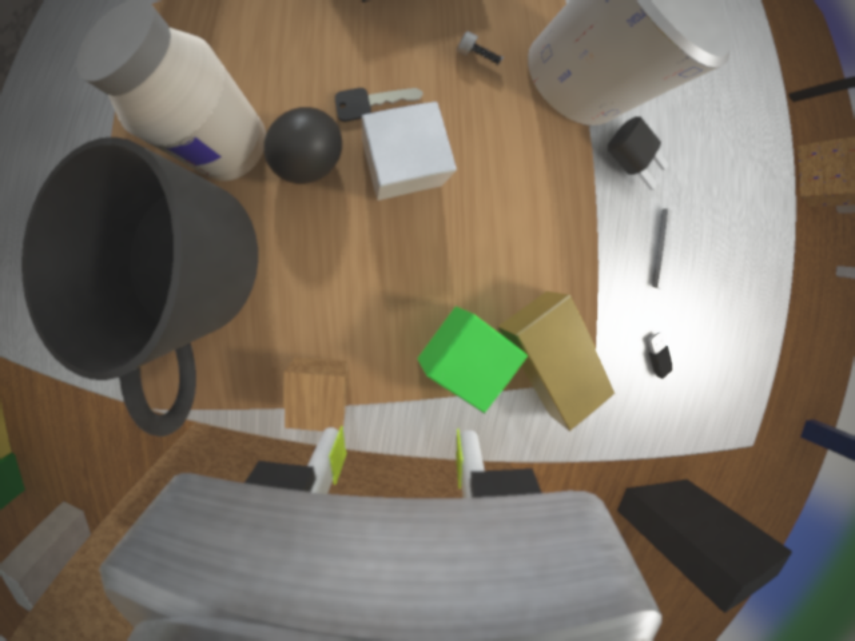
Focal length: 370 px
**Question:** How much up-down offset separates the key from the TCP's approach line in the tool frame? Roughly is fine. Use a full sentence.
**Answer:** The up/down move of the end effector in its own frame that lines it up with the key is 14 cm up.

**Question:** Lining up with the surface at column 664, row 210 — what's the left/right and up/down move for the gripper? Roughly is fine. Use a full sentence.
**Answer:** To face the surface at column 664, row 210 head-on, the hand should translate 18 cm right and 9 cm up.

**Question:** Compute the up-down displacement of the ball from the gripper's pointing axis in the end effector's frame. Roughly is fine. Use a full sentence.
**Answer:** According to the wrist camera, the ball sits relative to the claw's center line at 10 cm up.

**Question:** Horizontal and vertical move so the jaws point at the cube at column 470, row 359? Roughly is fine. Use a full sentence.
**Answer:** Relative to where the gripper currently aims, the cube at column 470, row 359 lies 3 cm right and 0 cm up.

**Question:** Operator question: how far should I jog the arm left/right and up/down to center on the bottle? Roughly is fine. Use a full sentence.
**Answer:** Aiming the tool tip at the bottle without moving forward requires 7 cm left and 12 cm up.

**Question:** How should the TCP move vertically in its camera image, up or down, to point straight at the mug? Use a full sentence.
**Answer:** In my own camera frame, to point at the mug I have to go up.

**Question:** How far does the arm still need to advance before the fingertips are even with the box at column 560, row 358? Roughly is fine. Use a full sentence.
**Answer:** The approach depth from the fingertips to the box at column 560, row 358 is about 8 cm.

